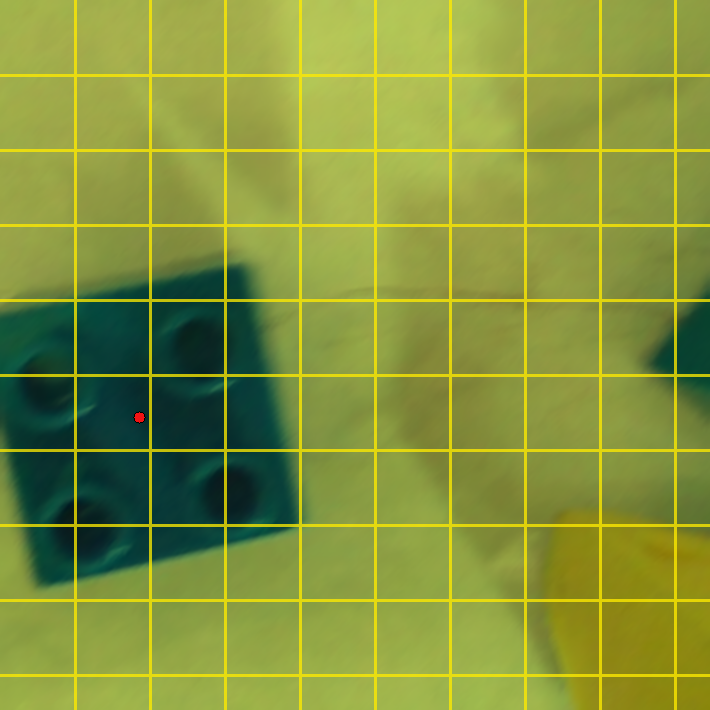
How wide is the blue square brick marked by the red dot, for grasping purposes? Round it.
3 centimeters
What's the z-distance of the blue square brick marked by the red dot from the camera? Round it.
9 centimeters
